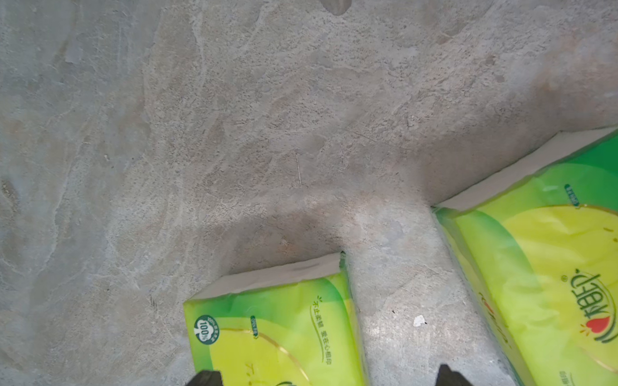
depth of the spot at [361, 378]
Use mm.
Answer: 160
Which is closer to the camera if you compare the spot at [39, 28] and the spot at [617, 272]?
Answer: spot at [617, 272]
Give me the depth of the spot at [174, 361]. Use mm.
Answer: 249
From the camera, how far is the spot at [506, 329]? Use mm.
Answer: 142
